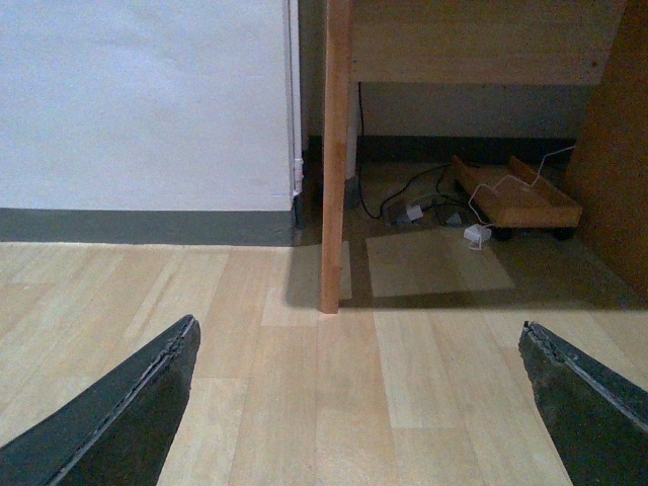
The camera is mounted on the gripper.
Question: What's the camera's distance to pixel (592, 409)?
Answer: Maybe 7.7 cm.

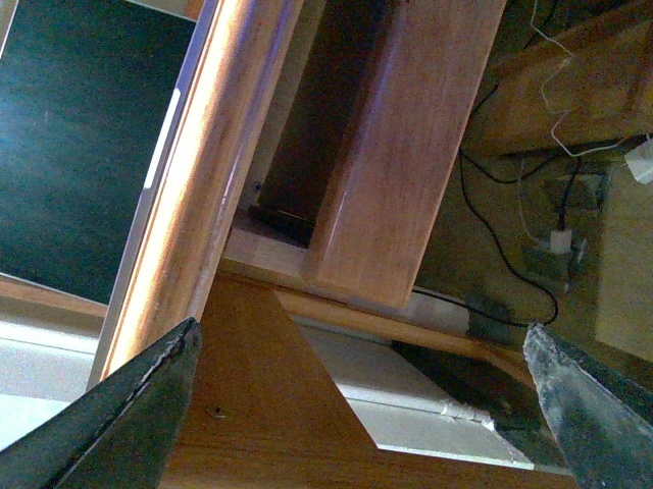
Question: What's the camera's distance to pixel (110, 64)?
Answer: Maybe 40.5 cm.

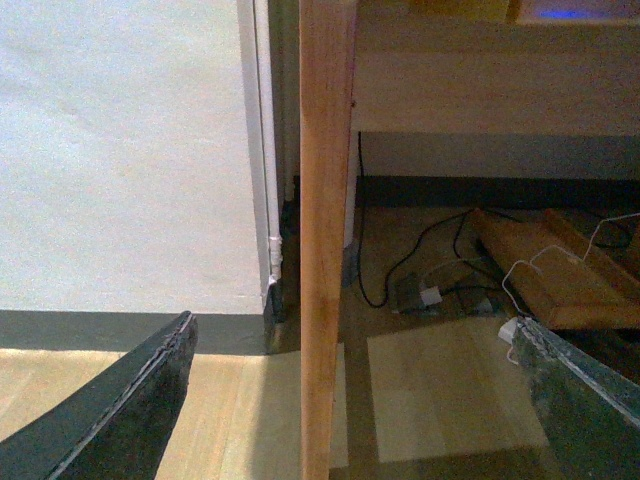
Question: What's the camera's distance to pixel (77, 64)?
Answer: Maybe 55.6 cm.

